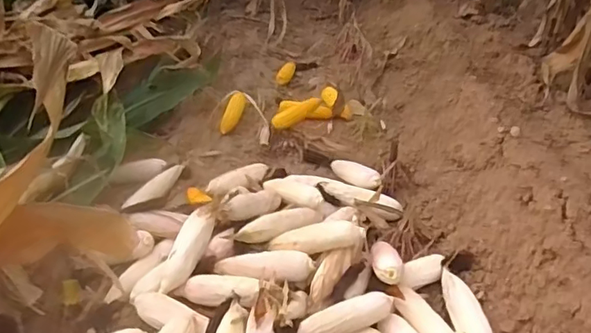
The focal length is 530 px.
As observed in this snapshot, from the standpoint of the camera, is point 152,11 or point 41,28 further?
point 152,11

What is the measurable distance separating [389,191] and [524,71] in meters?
0.797

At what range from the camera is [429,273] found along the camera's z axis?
1089mm

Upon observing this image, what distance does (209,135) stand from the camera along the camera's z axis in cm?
163.2

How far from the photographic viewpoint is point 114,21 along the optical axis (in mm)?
1600

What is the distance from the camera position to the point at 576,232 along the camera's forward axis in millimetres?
1066

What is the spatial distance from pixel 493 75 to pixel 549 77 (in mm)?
183

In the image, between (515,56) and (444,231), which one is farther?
(515,56)

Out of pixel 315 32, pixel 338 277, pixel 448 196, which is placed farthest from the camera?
pixel 315 32

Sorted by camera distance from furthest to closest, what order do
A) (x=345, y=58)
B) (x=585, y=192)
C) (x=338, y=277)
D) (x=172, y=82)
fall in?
(x=345, y=58)
(x=172, y=82)
(x=585, y=192)
(x=338, y=277)

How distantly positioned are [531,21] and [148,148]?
1783 millimetres

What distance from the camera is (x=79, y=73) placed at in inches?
58.08

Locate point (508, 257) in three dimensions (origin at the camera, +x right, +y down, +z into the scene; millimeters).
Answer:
(442, 189, 1100)

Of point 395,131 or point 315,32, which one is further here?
point 315,32

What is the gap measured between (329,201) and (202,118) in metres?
0.626

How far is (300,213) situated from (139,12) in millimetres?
853

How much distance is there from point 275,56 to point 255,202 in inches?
45.68

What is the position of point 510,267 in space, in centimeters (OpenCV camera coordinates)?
(43.7, 20.6, 108.1)

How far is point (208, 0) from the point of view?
8.646ft

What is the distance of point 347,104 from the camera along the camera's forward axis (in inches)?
67.52

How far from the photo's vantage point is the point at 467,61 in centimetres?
177.1

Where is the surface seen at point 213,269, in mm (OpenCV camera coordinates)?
(-164, 208, 1071)

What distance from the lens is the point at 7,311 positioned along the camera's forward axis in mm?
984
